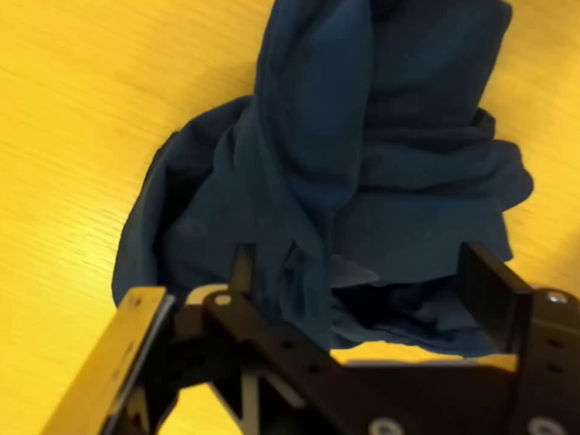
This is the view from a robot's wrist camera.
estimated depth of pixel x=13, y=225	30.4 cm
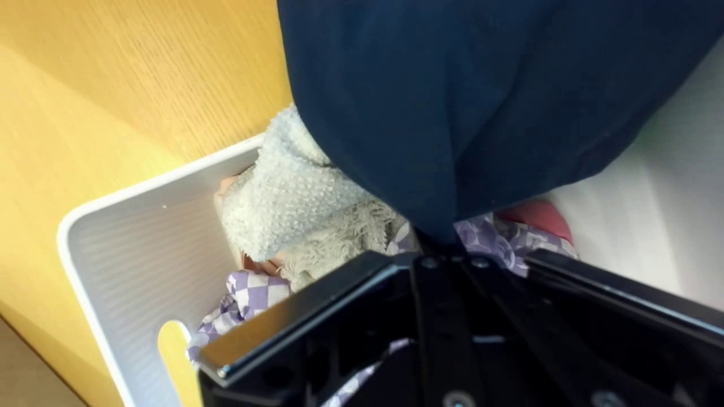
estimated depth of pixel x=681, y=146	30.5 cm
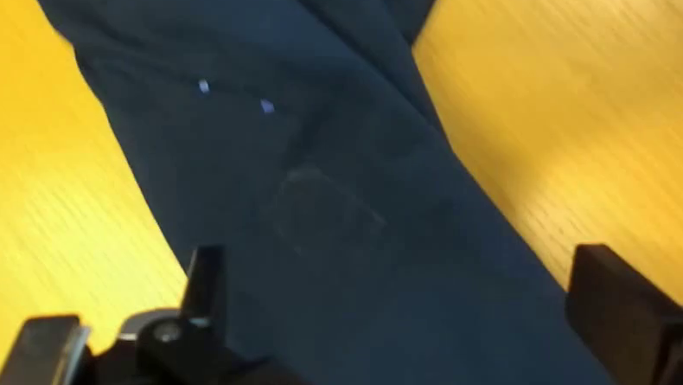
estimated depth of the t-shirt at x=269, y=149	33.5 cm
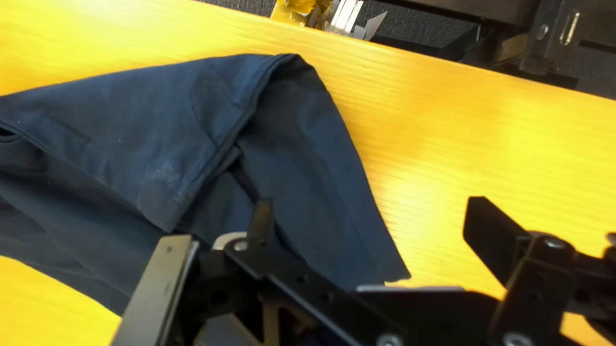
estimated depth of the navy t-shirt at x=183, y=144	24.0 cm
